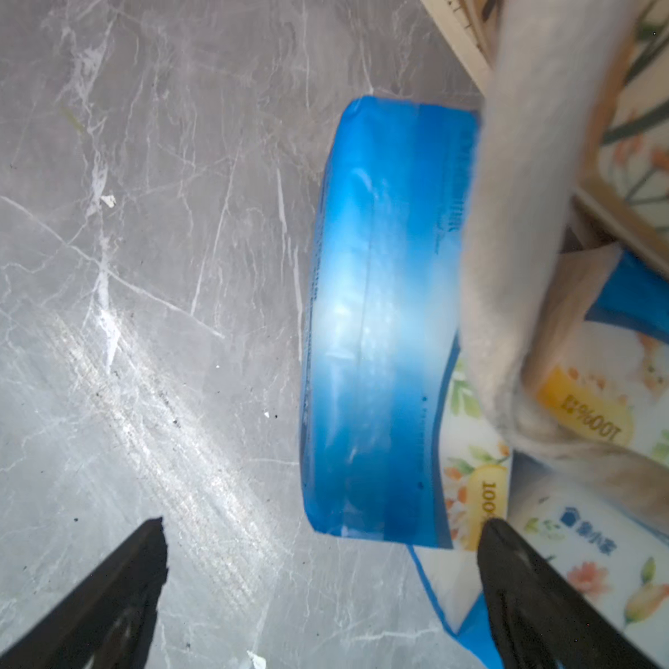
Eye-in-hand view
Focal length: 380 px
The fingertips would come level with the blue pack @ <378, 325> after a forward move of 4cm.
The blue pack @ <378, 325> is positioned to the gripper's right.
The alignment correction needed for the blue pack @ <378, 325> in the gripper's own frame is 2cm right and 4cm up.
